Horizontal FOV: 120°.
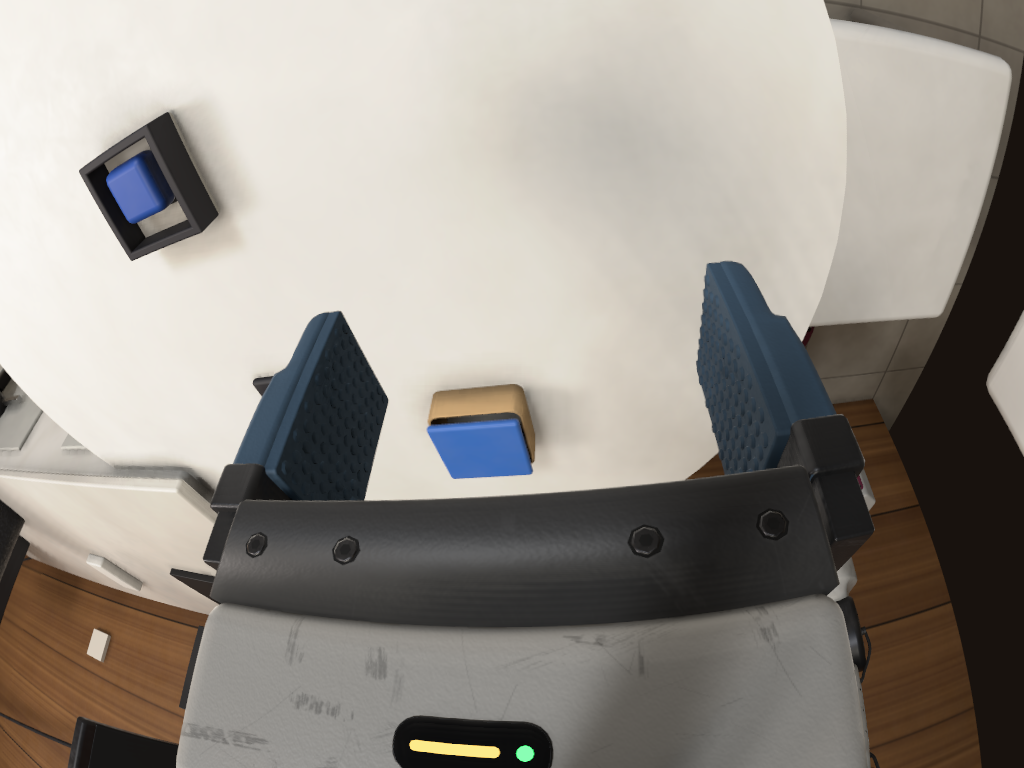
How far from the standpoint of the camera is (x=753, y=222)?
0.311 metres

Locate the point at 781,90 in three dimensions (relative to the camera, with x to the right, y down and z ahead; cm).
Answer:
(17.1, -18.6, 23.7)

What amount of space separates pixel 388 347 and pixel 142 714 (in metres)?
1.950

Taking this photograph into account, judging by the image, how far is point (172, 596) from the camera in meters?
1.197

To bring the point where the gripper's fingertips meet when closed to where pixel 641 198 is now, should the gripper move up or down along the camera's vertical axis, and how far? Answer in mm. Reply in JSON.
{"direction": "up", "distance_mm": 114}

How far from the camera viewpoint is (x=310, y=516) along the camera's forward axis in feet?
0.237

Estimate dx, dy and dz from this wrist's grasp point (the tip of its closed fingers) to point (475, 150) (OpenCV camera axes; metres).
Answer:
(-0.028, -0.138, 0.158)

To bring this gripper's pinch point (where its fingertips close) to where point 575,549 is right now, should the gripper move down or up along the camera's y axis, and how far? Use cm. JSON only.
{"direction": "down", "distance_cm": 3.4}

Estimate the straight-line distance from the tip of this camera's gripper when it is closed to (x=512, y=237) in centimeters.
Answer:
22.6

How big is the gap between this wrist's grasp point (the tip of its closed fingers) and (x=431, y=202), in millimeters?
227

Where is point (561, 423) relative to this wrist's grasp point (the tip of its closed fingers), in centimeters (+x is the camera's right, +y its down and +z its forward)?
(4.6, 5.2, 36.0)

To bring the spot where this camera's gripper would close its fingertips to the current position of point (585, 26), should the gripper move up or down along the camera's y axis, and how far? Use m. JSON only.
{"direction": "up", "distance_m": 0.193}

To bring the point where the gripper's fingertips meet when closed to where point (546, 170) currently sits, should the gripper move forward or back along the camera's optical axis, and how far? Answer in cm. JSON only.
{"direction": "forward", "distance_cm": 16.7}

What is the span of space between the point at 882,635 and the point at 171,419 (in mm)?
1727

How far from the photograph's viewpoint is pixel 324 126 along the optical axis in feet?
0.901

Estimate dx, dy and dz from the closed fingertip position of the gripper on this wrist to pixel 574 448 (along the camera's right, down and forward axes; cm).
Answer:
(6.4, 8.2, 39.2)

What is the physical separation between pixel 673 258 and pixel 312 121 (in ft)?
0.898

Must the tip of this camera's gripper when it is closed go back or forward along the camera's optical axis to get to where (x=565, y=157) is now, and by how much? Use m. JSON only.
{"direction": "forward", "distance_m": 0.159}

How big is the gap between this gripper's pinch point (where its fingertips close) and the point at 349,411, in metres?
0.052

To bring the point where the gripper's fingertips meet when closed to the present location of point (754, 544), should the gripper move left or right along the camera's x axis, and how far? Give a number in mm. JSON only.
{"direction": "right", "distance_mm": 28}
